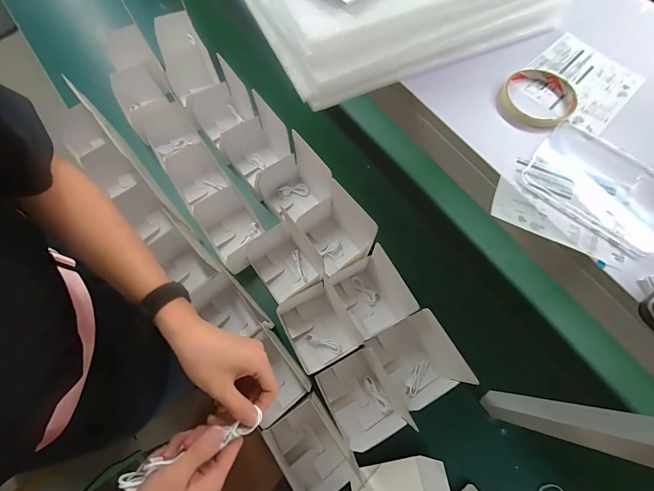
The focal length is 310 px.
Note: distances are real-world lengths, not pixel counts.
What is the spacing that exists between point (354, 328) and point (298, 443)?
0.25m

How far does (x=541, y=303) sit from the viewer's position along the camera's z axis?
845mm

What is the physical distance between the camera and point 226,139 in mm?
832

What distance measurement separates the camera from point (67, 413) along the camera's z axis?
1.375 feet

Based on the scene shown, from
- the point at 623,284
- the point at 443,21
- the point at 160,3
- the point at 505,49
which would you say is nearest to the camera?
the point at 623,284

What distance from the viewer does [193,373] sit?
0.35 meters

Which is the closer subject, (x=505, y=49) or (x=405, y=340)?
(x=505, y=49)

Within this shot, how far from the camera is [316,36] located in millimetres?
306

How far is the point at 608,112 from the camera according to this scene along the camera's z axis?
0.36 metres

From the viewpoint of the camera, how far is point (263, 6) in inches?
14.55

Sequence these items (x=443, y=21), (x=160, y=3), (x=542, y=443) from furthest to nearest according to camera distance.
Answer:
(x=160, y=3), (x=542, y=443), (x=443, y=21)

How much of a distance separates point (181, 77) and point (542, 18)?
1028 millimetres

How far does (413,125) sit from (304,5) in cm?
18.0

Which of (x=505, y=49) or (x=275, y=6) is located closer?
(x=275, y=6)

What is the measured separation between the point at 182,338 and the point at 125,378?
0.776ft

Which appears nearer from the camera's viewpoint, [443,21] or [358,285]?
[443,21]

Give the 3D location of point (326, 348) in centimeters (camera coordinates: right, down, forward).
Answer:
(-0.1, 22.8, 68.1)

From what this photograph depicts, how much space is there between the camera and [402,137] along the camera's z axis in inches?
30.26

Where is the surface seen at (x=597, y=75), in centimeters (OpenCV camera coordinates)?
(33.4, -21.0, 38.3)

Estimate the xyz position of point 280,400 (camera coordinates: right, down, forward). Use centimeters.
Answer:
(-9.9, 32.8, 65.7)

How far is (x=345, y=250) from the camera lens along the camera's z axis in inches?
30.20

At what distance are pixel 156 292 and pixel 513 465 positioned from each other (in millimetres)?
741

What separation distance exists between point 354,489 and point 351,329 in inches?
11.46
